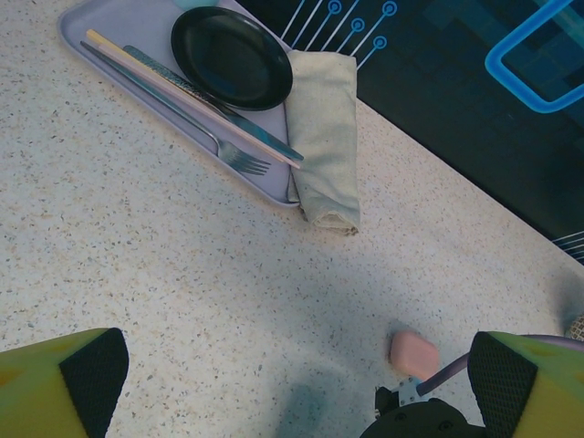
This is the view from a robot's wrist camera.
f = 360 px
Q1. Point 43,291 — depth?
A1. 10.6 in

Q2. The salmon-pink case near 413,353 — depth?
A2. 15.3 in

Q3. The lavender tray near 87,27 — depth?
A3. 14.2 in

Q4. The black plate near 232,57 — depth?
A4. 17.0 in

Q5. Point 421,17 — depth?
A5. 16.8 in

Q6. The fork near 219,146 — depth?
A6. 14.9 in

